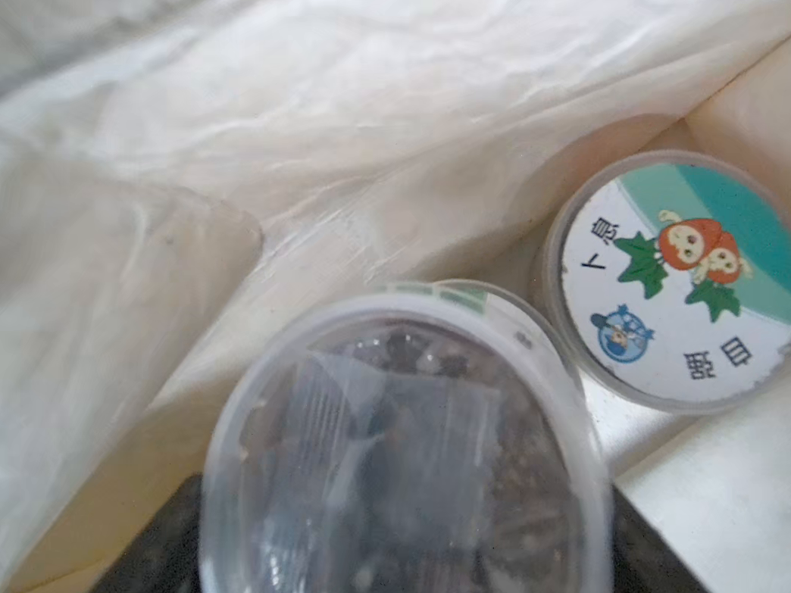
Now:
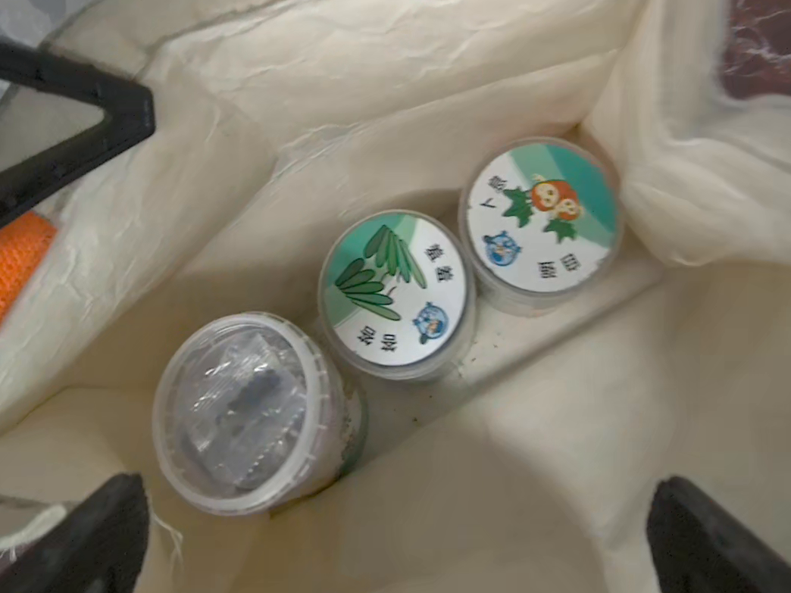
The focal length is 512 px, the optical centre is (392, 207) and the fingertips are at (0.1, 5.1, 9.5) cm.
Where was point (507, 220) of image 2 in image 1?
[626, 288]
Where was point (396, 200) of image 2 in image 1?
[443, 253]
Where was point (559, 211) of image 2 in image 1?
[709, 269]
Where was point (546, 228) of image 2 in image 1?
[690, 297]
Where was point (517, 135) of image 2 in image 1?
[623, 146]
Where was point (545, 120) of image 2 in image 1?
[654, 112]
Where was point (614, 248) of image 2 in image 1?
out of view
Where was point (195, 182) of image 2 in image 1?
[114, 344]
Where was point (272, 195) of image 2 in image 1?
[263, 283]
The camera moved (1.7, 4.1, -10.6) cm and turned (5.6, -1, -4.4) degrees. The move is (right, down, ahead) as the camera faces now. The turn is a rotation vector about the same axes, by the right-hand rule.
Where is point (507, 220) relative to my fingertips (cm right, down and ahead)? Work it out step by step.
Match in image 1: (626, 288)
Lens distortion: small
Corrected for the turn = (626, 288) rotated by (-5.6, 1, 4.4) degrees = (633, 360)
Disparity in y = 360 - 220 = 140 px
Pixels from centre = 360 - 207 = 153 px
Depth = (focal length × move down - pixels from centre × move ahead) / disparity = (512 × 4.1 - 153 × (-10.6)) / 140 = (2099.2 - (-1621.8)) / 140 = 3721 / 140 = 26.6 cm
Right of the camera = (x - centre x) × depth / focal length = (507 - 392) × 26.6 / 512 = 6.0 cm
Down from the camera = (y - centre y) × depth / focal length = (220 - 207) × 26.6 / 512 = 0.7 cm
Offset = (right, down, depth) - fingertips = (6.0, 0.7, 26.6) - (0.1, 5.1, 9.5) = (5.9, -4.4, 17.1) cm
Between the fingers? no
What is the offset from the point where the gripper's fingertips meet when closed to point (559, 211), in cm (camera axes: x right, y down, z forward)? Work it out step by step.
Match in image 1: (709, 269)
Lens distortion: small
Corrected for the turn = (709, 269) rotated by (-5.6, 1, 4.4) degrees = (720, 347)
Disparity in x = 720 - 559 = 161 px
Pixels from centre = 720 - 392 = 328 px
Depth = (focal length × move right - pixels from centre × move ahead) / disparity = (512 × 1.7 - 328 × (-10.6)) / 161 = (870.4 - (-3476.8)) / 161 = 4347.2 / 161 = 27.0 cm
Right of the camera = (x - centre x) × depth / focal length = (559 - 392) × 27.0 / 512 = 8.8 cm
Down from the camera = (y - centre y) × depth / focal length = (211 - 207) × 27.0 / 512 = 0.2 cm
Offset = (right, down, depth) - fingertips = (8.8, 0.2, 27.0) - (0.1, 5.1, 9.5) = (8.7, -4.9, 17.5) cm
Between the fingers? no
